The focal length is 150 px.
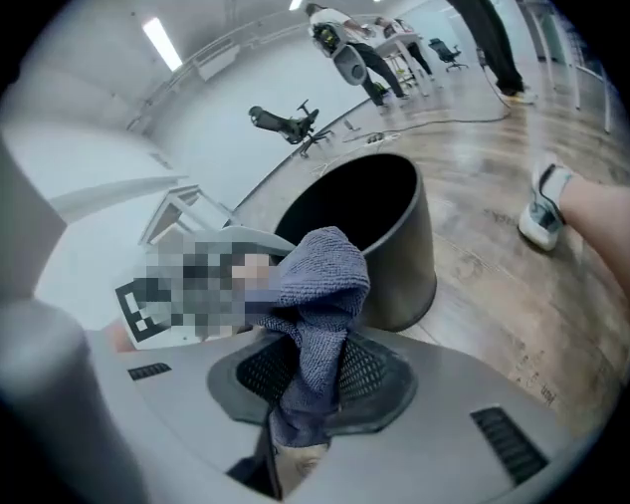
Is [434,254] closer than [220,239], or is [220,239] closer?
[220,239]

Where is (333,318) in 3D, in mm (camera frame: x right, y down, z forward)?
(11, 39, 84)

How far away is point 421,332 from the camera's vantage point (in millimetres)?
233

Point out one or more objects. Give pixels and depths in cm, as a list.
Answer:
- cloth (321, 285): 7.3 cm

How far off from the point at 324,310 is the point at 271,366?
4.5 cm

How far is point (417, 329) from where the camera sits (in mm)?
241

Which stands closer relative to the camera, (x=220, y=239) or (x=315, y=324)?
(x=315, y=324)

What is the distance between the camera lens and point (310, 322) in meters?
0.09

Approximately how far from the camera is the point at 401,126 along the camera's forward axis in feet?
2.62

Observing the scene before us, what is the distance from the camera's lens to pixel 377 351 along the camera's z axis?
6.2 centimetres

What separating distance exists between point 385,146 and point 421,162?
1.208 ft

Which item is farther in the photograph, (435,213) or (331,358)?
(435,213)

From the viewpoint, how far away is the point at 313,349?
81 millimetres

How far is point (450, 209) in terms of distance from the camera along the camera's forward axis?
1.044ft

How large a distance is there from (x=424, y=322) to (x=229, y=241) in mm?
350

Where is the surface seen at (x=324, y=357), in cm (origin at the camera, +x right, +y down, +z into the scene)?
(0.6, 6.2, 7.9)

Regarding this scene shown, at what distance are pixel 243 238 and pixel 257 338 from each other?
0.11m

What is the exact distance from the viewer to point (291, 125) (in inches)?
65.41
